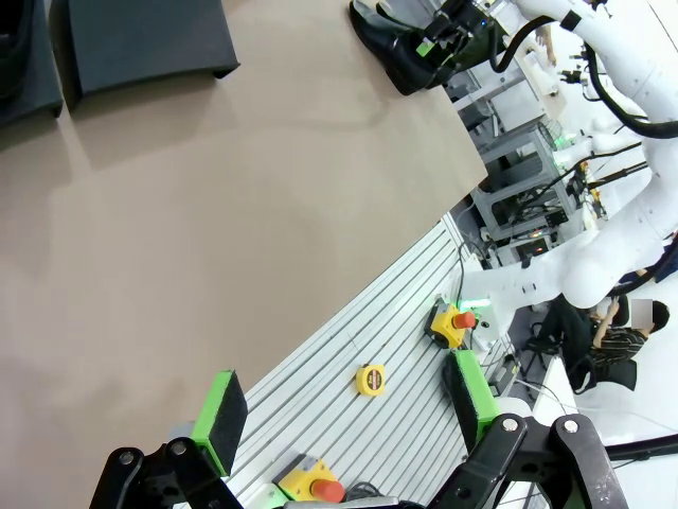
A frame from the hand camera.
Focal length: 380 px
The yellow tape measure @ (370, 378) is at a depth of 70.3 cm.
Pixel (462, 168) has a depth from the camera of 90.4 cm.
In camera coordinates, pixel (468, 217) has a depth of 268.8 cm.
